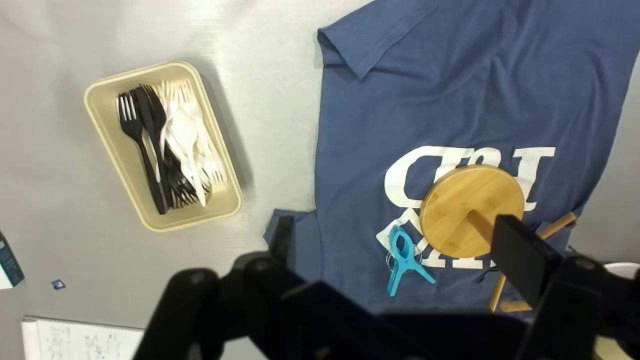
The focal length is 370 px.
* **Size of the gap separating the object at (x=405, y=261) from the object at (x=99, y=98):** 0.247 m
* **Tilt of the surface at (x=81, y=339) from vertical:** 89°
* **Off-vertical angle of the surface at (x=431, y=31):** 87°
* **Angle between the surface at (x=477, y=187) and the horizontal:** 1°
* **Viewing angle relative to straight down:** 23°
